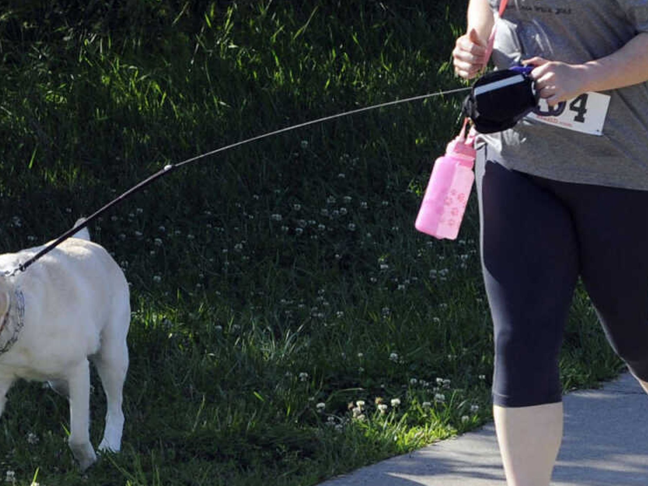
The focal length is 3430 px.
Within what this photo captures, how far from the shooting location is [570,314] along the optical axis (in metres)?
12.1

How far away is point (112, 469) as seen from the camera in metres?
9.51

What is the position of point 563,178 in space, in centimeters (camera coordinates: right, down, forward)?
(54, -15, 776)

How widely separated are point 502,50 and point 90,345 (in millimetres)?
2152

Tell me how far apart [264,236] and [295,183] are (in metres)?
1.31

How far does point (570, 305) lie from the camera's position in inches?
314

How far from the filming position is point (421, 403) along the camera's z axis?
34.5ft

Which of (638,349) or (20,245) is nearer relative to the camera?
(638,349)

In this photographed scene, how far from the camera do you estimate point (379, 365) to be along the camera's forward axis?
36.6ft

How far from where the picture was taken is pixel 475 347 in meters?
11.6

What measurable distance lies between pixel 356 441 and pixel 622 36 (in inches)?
95.0

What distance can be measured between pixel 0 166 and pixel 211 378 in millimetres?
4346

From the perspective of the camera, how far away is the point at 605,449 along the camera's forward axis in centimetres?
980

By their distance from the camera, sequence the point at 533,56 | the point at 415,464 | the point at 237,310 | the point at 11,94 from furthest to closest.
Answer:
the point at 11,94 > the point at 237,310 > the point at 415,464 > the point at 533,56

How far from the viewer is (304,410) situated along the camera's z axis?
10500 mm

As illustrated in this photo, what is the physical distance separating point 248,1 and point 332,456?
9.08 metres

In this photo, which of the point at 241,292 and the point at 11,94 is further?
the point at 11,94

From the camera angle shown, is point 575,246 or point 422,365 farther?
point 422,365

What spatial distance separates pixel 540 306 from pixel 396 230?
6.05m

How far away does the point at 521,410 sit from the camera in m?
7.84

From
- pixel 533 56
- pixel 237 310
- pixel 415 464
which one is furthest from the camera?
pixel 237 310

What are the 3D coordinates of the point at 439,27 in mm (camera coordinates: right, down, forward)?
(641, -1196, 19060)

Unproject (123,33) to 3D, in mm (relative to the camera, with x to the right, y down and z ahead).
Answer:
(-1057, -1105, 18053)
